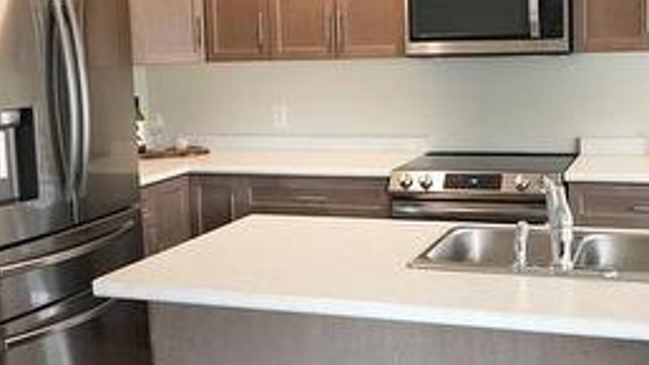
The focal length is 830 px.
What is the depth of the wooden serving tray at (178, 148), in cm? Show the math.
Edges: (138, 152), (209, 148)
Physical size ≈ 36.6 cm
Size in pixels = √((209 - 138)² + (152 - 148)²) = 71 px
Distance from the camera = focal length × physical size / size in pixels = 830 × 36.6 / 71 = 427.9 cm
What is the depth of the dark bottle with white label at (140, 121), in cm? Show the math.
Edges: (138, 95), (141, 154)
Physical size ≈ 32.2 cm
Size in pixels = √((141 - 138)² + (154 - 95)²) = 59 px
Distance from the camera = focal length × physical size / size in pixels = 830 × 32.2 / 59 = 453.0 cm
